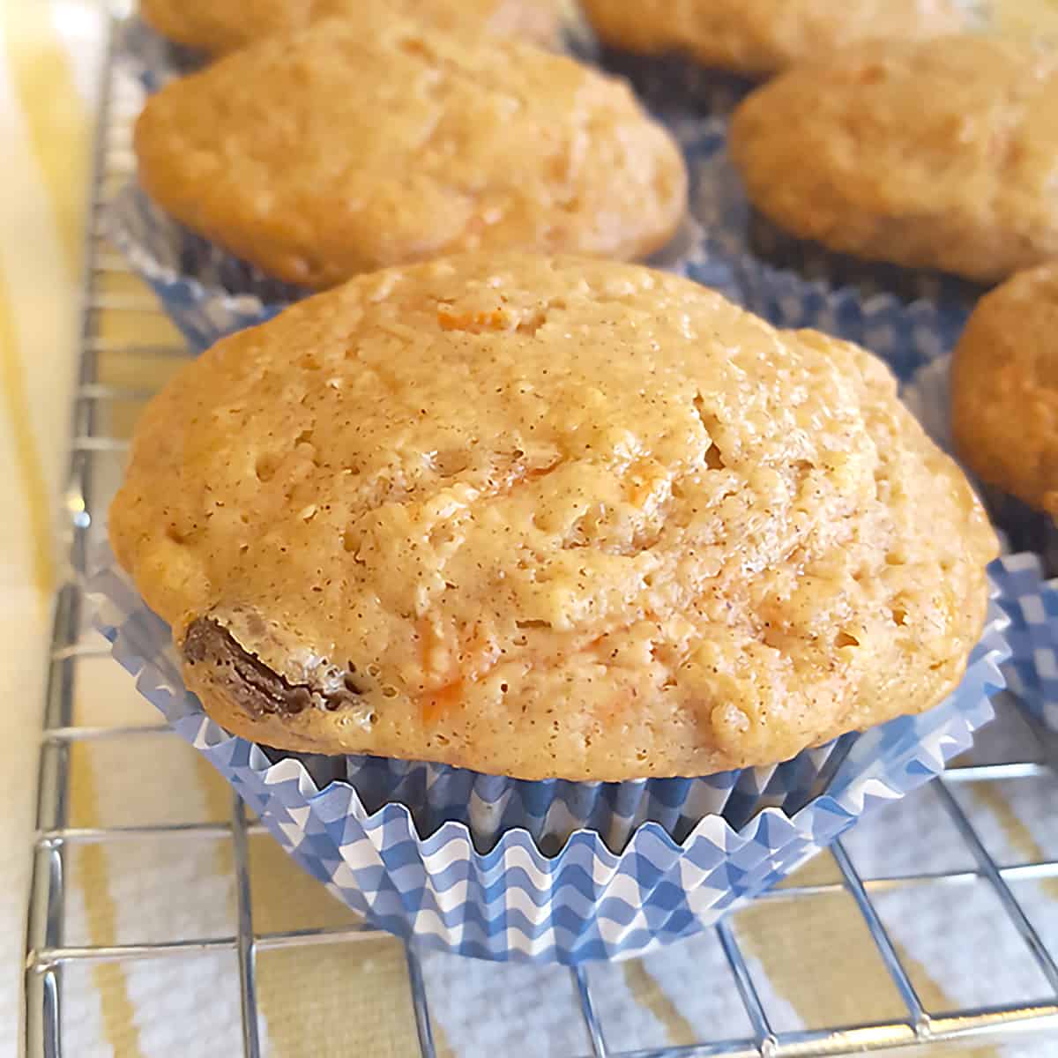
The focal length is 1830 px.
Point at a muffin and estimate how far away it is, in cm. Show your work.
Location: (548, 527)
Edge pixels: (116, 502), (993, 552)
Apparent span = √((993 - 116)² + (552 - 502)²) = 878 px
Real span ≈ 6.8 cm
Distance = focal length × real span / apparent span = 1830 × 6.8 / 878 = 14.2 cm
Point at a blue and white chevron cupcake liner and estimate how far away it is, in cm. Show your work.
Location: (552, 832)
Edge pixels: (178, 731), (933, 776)
Apparent span = √((933 - 178)² + (776 - 731)²) = 756 px
Real span ≈ 6.1 cm
Distance = focal length × real span / apparent span = 1830 × 6.1 / 756 = 14.8 cm
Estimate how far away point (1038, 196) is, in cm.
19.7
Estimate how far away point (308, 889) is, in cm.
16.1
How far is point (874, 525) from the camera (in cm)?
14.8
